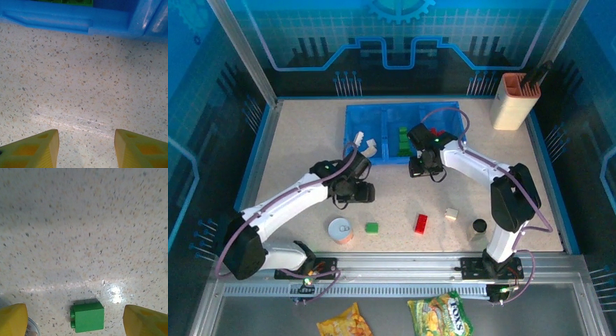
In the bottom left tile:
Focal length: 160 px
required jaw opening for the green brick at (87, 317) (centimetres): 4.5
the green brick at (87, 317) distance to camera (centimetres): 20.0
